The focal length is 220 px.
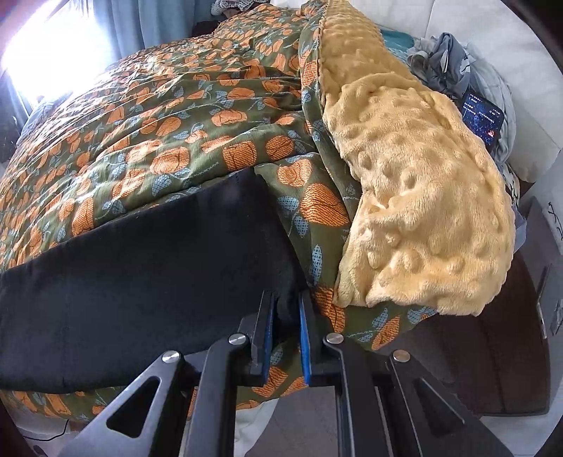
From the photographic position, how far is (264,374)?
2.57 inches

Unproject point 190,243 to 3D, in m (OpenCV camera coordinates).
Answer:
(-0.065, 0.001, 0.141)

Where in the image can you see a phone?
(481,118)

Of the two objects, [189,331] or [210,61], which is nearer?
[189,331]

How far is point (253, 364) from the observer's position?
0.07 m

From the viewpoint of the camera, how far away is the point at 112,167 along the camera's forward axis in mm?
200

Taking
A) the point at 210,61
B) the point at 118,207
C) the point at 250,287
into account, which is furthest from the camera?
the point at 210,61

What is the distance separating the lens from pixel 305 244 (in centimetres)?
15.8

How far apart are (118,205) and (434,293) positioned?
0.27 metres

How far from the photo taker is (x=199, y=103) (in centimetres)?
27.0

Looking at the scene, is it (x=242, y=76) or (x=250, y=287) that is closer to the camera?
(x=250, y=287)

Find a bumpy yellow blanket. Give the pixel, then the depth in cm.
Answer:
(404, 193), 10.8 cm

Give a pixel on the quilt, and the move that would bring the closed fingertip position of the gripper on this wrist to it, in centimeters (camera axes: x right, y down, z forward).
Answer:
[158,140], offset (-16.7, -17.1, 9.9)

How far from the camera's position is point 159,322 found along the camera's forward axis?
0.12 m

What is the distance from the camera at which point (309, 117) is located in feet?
0.58

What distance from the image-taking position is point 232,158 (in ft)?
0.64

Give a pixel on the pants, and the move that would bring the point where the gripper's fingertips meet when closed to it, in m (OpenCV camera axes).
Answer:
(140, 281), offset (-0.105, -0.008, 0.000)

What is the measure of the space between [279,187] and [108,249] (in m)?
0.16

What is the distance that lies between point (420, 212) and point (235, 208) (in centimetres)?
11.9

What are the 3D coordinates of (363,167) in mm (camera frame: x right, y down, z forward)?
(54, -50, 134)

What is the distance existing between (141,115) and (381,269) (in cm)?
41.1
